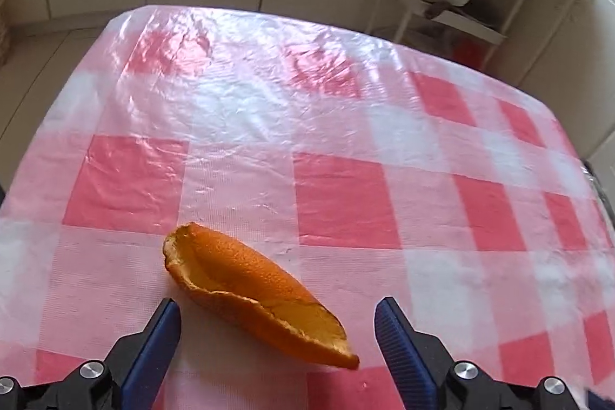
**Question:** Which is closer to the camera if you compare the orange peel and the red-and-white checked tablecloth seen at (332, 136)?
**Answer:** orange peel

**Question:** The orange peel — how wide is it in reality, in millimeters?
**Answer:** 26

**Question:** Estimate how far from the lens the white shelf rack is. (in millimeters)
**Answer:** 682

